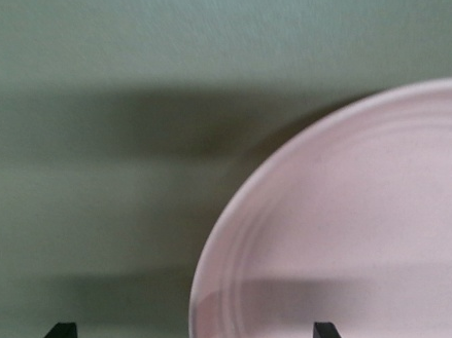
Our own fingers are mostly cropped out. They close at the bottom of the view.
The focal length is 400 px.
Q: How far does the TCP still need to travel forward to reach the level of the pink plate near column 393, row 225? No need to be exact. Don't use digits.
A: ten millimetres
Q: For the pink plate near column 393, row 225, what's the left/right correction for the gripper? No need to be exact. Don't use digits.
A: eighty-four millimetres right
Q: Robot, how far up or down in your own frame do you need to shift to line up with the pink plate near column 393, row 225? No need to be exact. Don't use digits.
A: forty-two millimetres up
